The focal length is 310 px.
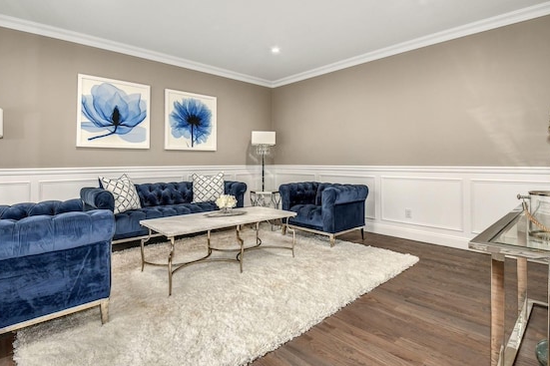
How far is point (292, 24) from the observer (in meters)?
3.63

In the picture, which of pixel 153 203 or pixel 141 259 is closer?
pixel 141 259

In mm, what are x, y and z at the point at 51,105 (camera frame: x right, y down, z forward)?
(-2792, -971, 3652)

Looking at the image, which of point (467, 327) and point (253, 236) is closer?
point (467, 327)

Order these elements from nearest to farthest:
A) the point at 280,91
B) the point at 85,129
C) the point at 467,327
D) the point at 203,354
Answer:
the point at 203,354 < the point at 467,327 < the point at 85,129 < the point at 280,91

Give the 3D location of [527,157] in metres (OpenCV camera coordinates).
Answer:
(2.72, -0.28, 3.46)

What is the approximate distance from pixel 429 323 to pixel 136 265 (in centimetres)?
258

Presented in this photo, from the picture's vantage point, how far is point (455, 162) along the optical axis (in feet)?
12.9

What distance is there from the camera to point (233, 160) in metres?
5.60

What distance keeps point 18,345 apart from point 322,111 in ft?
15.8

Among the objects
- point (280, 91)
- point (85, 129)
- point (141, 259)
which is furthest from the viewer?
point (280, 91)

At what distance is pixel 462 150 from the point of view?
12.7 feet

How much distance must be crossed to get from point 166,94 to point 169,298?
3371 mm

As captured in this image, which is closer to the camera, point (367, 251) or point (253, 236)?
point (367, 251)

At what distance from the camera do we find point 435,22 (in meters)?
3.67

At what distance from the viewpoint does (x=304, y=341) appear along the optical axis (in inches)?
71.9

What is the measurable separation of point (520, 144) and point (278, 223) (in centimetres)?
328

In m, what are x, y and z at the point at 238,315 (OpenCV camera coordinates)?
(-0.25, 0.89, 2.06)

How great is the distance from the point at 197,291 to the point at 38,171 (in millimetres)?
2708

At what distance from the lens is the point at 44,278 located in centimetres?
166

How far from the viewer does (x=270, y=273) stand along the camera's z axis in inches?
111

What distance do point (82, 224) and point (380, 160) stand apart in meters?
3.97

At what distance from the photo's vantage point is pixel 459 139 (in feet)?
12.8
